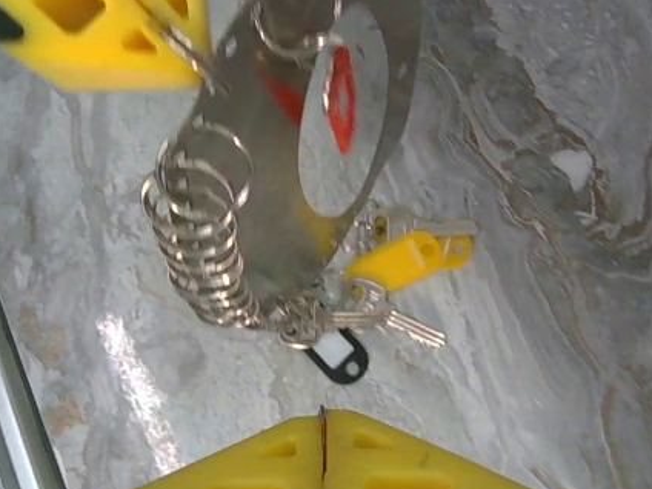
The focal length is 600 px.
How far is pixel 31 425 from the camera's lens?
30.0 centimetres

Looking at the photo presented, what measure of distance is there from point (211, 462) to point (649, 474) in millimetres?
240

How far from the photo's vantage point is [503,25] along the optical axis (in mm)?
324

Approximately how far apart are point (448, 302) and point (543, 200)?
0.069 m

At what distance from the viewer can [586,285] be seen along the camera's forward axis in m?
0.278

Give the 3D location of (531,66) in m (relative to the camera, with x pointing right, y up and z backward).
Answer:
(0.108, 0.094, -0.314)

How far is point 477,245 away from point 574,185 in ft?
0.184

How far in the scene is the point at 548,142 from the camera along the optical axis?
301 mm

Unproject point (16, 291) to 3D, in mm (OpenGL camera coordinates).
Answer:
(-167, -25, -321)

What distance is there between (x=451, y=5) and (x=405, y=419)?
8.80 inches

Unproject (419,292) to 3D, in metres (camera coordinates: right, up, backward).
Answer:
(0.044, -0.023, -0.289)

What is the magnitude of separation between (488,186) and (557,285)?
0.058 meters

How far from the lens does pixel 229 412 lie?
0.938ft

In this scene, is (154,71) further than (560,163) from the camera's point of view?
No

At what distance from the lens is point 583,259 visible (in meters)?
0.282

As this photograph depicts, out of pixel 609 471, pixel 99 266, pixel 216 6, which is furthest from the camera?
pixel 216 6

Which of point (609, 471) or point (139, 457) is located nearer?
point (609, 471)

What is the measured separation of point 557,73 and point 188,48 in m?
0.246

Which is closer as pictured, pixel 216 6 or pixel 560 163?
pixel 560 163

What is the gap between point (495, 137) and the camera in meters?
0.306

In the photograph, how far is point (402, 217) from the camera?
11.84 inches

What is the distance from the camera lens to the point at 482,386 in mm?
273

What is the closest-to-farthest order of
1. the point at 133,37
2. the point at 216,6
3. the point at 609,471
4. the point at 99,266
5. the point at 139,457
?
the point at 133,37 → the point at 609,471 → the point at 139,457 → the point at 99,266 → the point at 216,6
